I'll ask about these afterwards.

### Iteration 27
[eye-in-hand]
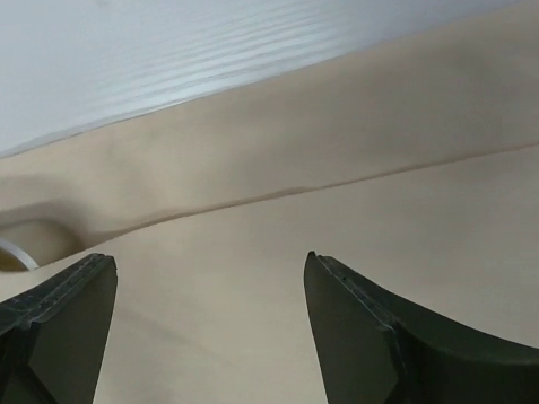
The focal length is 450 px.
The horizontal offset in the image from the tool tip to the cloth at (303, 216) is 46 millimeters to the right.

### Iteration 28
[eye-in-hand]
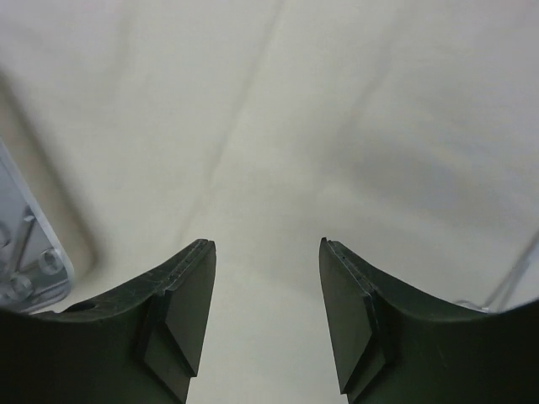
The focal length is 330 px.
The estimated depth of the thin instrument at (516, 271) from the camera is 269 millimeters.
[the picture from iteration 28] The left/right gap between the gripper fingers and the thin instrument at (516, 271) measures 207 millimeters to the right.
